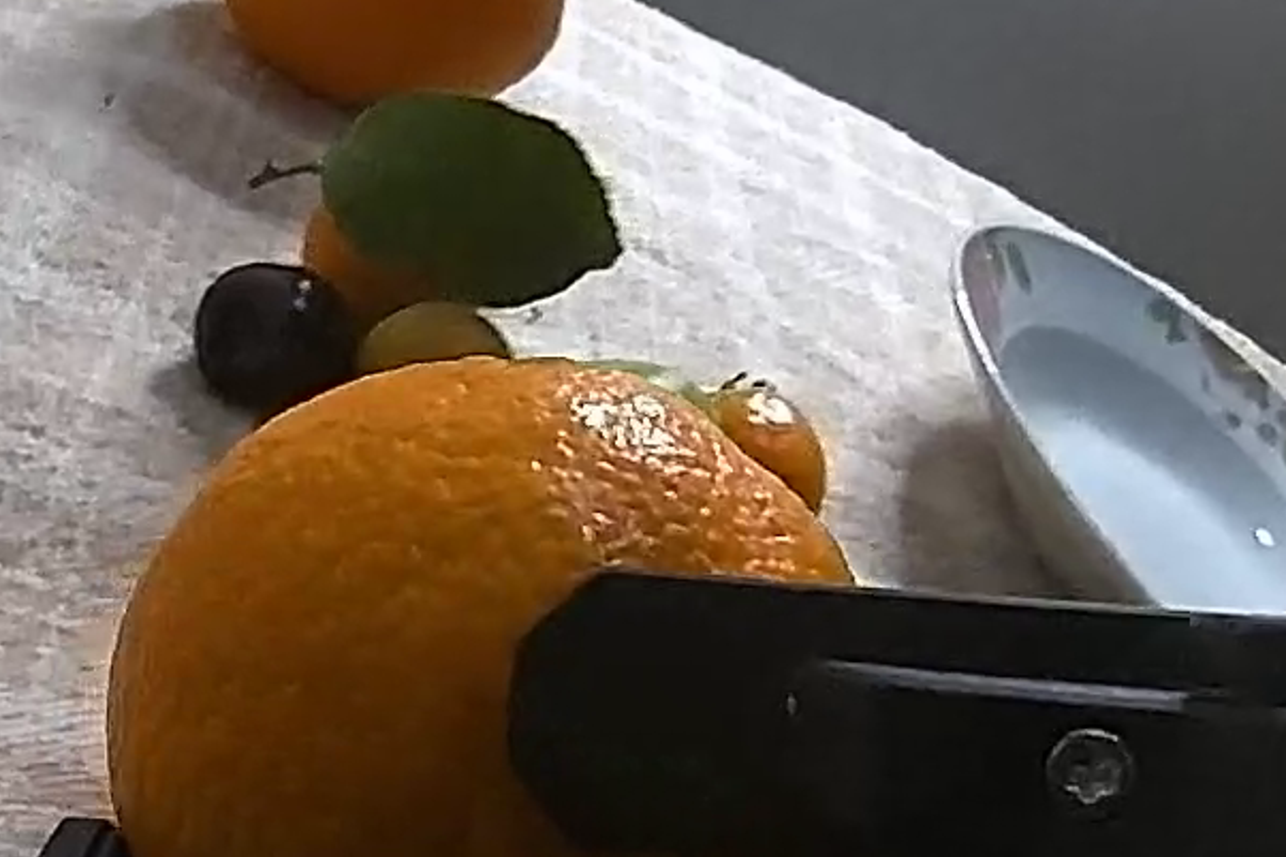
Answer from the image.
Horizontally in the image, the white floral plate at x=1163, y=473 is, relative to the leaf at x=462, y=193, to the right.
The vertical direction in the picture that takes the leaf to the white floral plate at x=1163, y=473 is down.
The depth of the white floral plate at x=1163, y=473 relative to the leaf, from the camera's perspective: farther.
